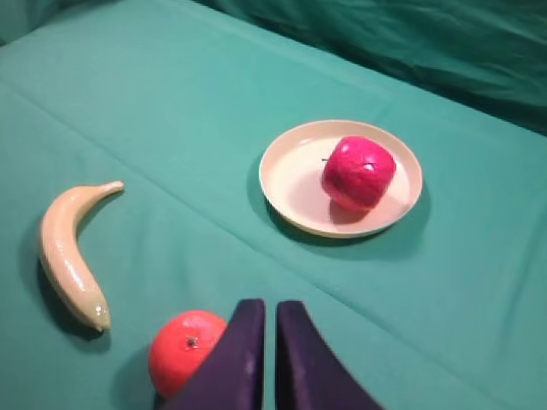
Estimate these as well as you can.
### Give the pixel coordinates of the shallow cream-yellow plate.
(292, 177)

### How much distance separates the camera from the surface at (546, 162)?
About 60.4 cm

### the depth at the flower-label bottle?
No flower-label bottle in this image

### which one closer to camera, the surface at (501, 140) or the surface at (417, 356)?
The surface at (417, 356)

